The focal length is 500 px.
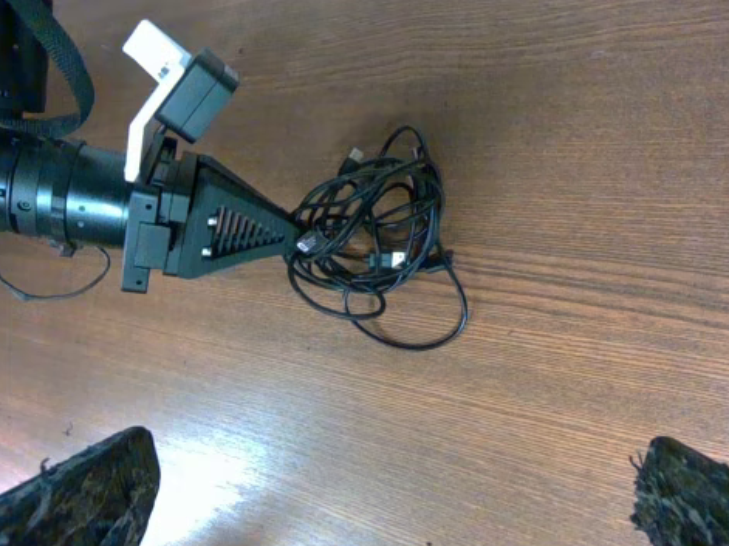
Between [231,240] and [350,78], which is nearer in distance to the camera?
[231,240]

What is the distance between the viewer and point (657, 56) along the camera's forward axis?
0.981 feet

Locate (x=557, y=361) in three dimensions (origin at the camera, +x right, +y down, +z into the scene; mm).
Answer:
(121, 55, 305)

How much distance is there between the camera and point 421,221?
360mm

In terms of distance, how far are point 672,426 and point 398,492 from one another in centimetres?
18.3

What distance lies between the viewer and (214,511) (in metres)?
0.44

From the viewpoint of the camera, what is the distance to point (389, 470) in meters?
0.36

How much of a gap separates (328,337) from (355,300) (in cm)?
3.7

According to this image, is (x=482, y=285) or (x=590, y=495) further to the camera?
(x=482, y=285)

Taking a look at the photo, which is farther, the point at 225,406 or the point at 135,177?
the point at 225,406

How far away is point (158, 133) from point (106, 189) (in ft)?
0.13

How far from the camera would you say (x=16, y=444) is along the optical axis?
610 millimetres

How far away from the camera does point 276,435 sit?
1.357ft

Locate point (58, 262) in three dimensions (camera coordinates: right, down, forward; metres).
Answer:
(-0.360, -0.013, 0.619)

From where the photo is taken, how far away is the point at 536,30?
0.34 metres

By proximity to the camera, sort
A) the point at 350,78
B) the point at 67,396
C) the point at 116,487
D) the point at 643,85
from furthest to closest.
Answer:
the point at 67,396 → the point at 350,78 → the point at 643,85 → the point at 116,487

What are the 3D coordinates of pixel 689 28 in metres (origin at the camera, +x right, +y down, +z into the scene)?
(0.200, -0.150, 0.291)

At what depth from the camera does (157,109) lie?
0.26 m

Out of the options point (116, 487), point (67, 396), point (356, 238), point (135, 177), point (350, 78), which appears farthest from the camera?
point (67, 396)

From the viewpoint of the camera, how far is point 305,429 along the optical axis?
399mm

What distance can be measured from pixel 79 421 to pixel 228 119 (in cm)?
35.5

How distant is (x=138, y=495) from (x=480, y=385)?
268 millimetres

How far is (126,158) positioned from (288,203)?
171 mm
